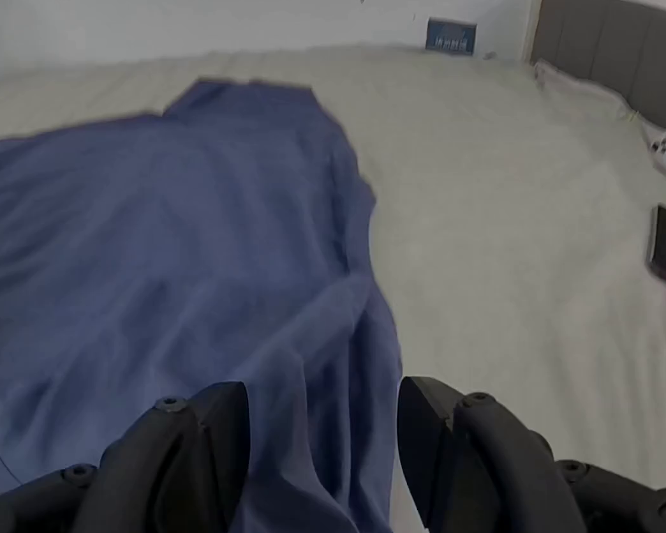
Does point 622,120 fall at a range of less than 400mm from the camera?
A: No
B: Yes
-> A
Does the camera see point 172,367 from a shorter distance than point 340,127?
A: No
B: Yes
-> B
Quick one: depth of point 113,318?
A: 209mm
B: 145mm
-> A
please estimate depth for point 136,119
A: 402mm
B: 748mm
C: 1394mm
-> A
what depth is point 425,216 at
A: 107mm
B: 516mm
C: 181mm
D: 306mm
-> D
